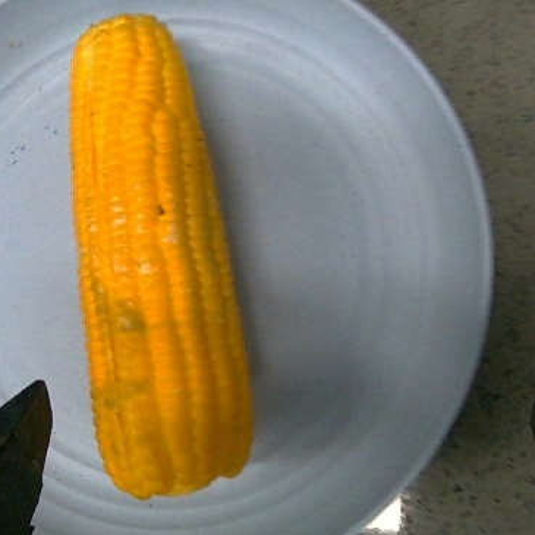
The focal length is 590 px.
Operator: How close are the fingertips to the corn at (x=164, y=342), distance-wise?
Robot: around 7.2 centimeters
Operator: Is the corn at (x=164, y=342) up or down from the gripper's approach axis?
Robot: down
